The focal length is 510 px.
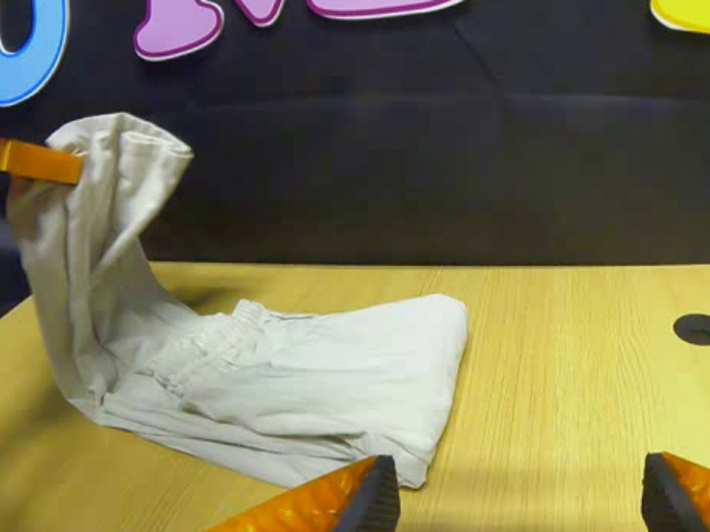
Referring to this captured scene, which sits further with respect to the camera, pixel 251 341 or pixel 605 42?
pixel 251 341

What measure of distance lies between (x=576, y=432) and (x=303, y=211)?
1.335 ft

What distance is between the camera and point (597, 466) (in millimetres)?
285

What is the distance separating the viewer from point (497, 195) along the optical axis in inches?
19.43

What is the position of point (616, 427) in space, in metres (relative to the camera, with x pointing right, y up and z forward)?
(0.185, -0.141, 0.312)

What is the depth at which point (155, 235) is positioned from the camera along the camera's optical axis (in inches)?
27.98

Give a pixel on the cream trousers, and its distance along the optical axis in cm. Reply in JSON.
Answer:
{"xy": [242, 376], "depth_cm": 42.0}

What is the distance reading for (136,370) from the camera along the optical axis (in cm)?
51.1

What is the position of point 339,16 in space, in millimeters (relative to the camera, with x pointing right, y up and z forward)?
(-30, 256, 406)

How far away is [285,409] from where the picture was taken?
372 mm

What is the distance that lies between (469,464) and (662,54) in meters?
0.415

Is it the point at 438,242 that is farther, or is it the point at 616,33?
the point at 438,242

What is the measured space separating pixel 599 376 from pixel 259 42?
478 millimetres

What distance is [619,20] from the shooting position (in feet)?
1.067

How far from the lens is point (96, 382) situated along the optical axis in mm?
481

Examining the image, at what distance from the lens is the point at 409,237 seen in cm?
57.0

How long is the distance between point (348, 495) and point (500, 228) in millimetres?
443

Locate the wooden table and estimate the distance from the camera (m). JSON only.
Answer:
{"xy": [597, 361], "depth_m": 0.385}
